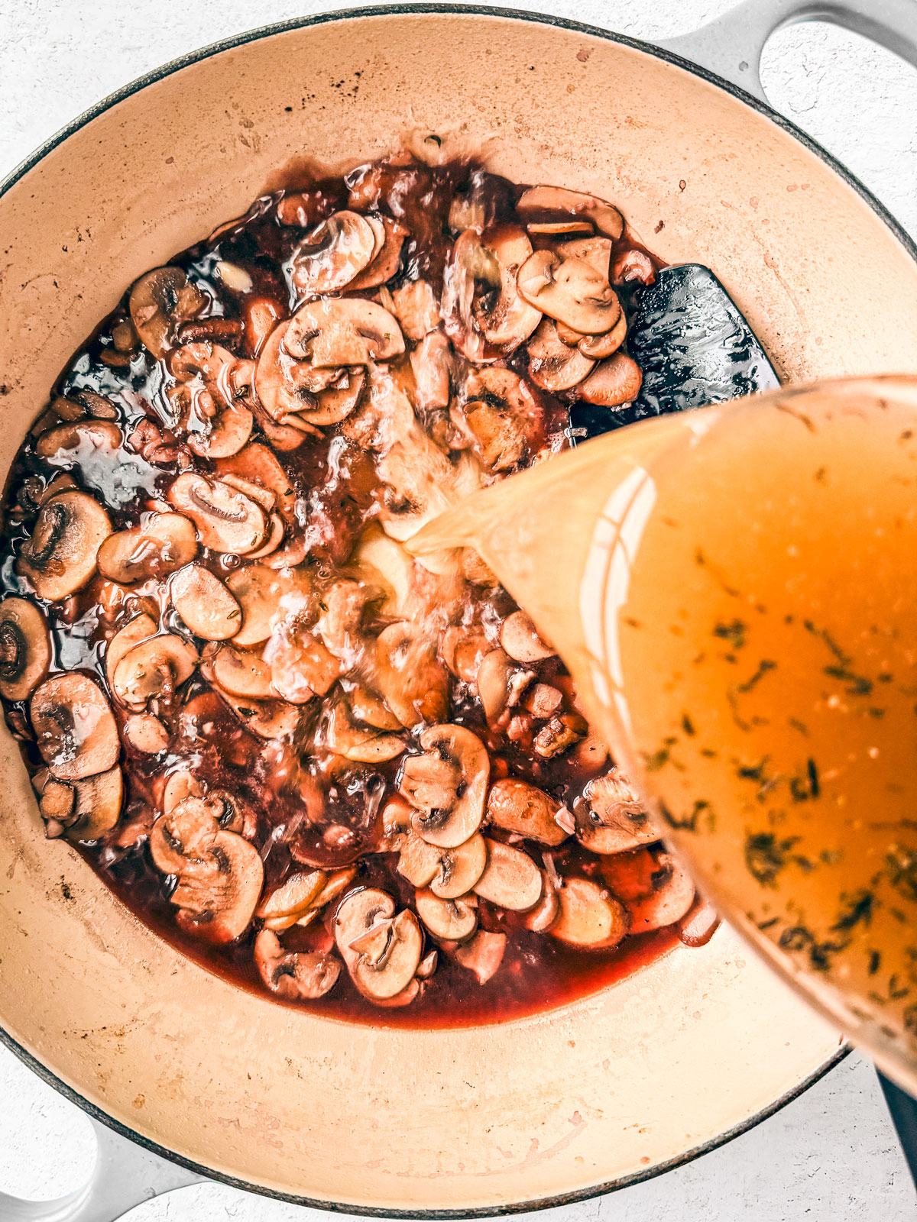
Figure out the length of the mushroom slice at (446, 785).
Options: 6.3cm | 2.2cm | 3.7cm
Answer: 3.7cm
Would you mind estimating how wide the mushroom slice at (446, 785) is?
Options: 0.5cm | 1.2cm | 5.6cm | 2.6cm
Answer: 2.6cm
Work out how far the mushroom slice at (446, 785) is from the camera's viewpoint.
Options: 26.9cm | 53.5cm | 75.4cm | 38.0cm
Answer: 26.9cm
